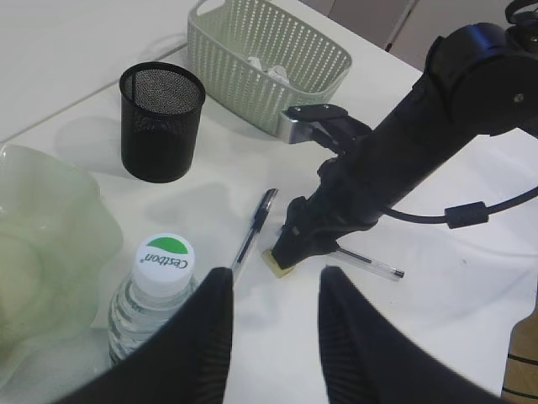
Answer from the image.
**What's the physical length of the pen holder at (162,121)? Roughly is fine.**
13 centimetres

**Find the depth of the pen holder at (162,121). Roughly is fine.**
40 centimetres

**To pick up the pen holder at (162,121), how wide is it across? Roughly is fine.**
8 centimetres

